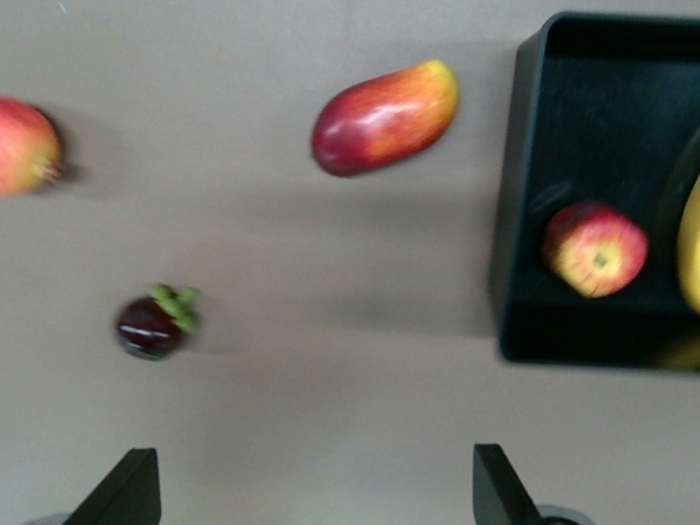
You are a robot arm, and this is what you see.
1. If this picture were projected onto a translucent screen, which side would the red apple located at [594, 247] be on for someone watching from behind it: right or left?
Left.
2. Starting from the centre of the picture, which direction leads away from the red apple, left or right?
Left.
